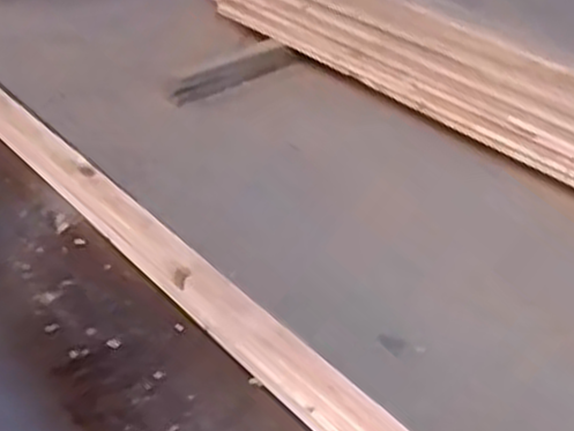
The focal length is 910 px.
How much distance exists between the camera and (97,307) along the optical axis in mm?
933

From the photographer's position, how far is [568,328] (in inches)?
91.97

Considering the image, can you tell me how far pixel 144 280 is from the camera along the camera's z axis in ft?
3.147

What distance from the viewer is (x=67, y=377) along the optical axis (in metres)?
0.857

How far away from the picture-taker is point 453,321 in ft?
7.574

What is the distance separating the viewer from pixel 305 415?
816 millimetres
